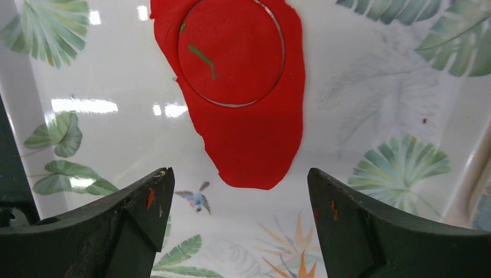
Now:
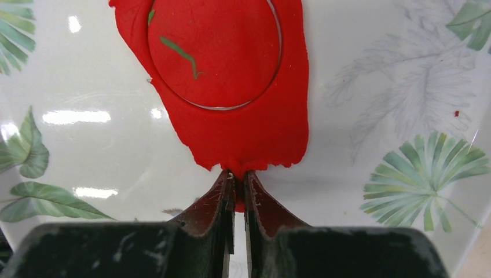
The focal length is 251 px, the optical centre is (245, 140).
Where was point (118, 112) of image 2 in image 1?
[145, 103]
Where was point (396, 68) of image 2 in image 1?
[376, 81]
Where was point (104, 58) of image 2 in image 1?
[139, 58]
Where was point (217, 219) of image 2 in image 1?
on the gripper
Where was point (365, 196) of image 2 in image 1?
hidden
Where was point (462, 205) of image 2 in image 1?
[430, 200]
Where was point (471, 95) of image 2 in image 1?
[435, 106]
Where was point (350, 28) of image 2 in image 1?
[339, 46]
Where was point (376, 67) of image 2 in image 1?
[359, 79]
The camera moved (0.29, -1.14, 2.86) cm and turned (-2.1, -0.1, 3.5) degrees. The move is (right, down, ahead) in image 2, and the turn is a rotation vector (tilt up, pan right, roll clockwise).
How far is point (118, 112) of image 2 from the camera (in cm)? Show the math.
In image 1: (145, 103)
Lens distortion: small
Without the rotation = (145, 103) rotated by (2.1, 0.1, -3.5) degrees = (143, 100)
Shift in x = 143 - 118 = 25 px
Pixels from centre = 143 - 245 = -102 px
Depth = (focal length * move right - pixels from centre * move ahead) / shift = (251 * 0.29 - (-102) * 2.86) / 25 = (72.79 - (-291.72)) / 25 = 364.51 / 25 = 14.6 cm
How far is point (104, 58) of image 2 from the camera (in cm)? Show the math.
In image 1: (139, 58)
Lens distortion: small
Without the rotation = (139, 58) rotated by (2.1, 0.1, -3.5) degrees = (133, 54)
Shift in x = 133 - 104 = 29 px
Pixels from centre = 133 - 245 = -112 px
Depth = (focal length * move right - pixels from centre * move ahead) / shift = (251 * 0.29 - (-112) * 2.86) / 29 = (72.79 - (-320.32)) / 29 = 393.11 / 29 = 13.6 cm
